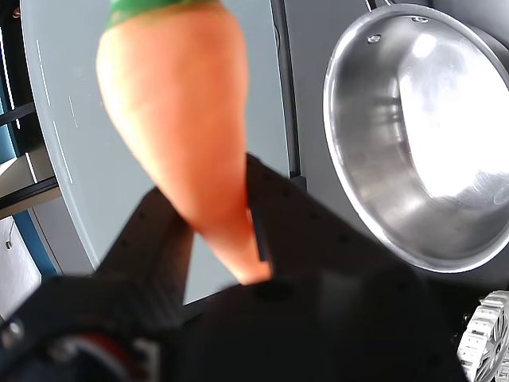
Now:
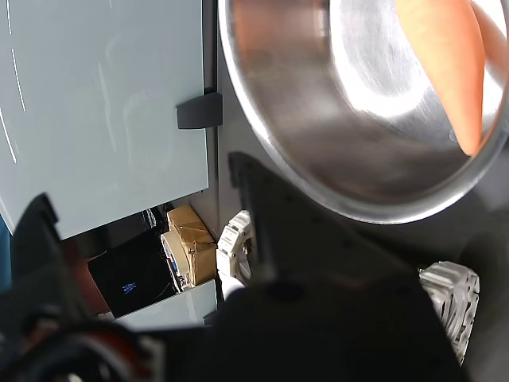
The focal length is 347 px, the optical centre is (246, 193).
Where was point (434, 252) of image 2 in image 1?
[490, 287]
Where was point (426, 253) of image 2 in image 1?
[485, 288]
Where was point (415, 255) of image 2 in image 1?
[476, 291]
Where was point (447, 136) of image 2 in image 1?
[492, 201]
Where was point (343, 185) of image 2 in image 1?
[428, 249]
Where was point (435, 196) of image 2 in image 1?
[488, 249]
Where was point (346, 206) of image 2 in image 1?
[432, 264]
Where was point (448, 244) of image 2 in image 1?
[499, 278]
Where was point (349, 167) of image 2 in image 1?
[429, 235]
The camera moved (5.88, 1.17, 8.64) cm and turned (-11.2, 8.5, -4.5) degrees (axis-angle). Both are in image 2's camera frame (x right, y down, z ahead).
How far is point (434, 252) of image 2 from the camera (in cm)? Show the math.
Match in image 1: (490, 287)
Lens distortion: too large to triangulate
Estimated depth ≈ 25.3 cm
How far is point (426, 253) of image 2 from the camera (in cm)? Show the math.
Match in image 1: (485, 288)
Lens distortion: too large to triangulate
Estimated depth ≈ 26.0 cm
